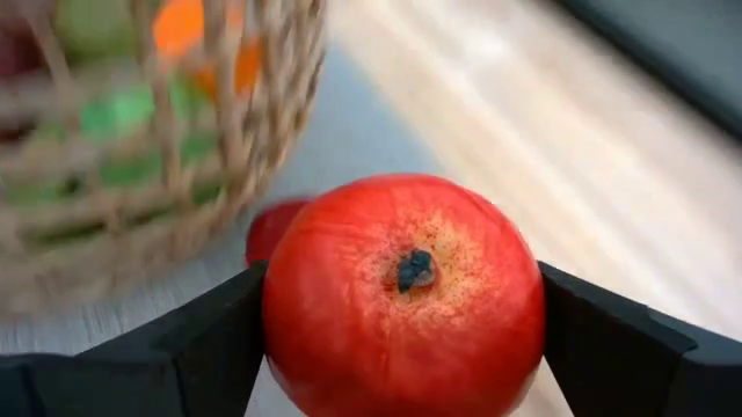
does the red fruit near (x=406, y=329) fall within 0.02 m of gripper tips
no
